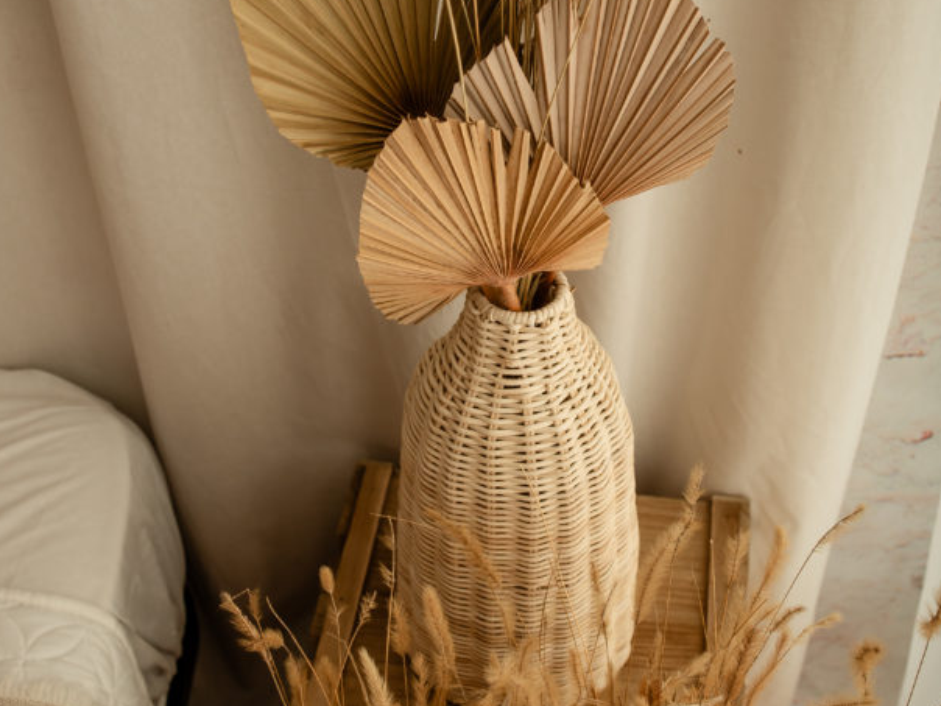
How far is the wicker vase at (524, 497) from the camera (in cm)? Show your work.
Endpoints: (561, 275), (558, 682)
Actual size ~ 29.2 cm
Size in pixels = sqrt((561 - 558)**2 + (682 - 275)**2) = 407 px
Focal length ~ 1210 px
Distance = focal length * actual size / size in pixels = 1210 * 29.2 / 407 = 86.8 cm
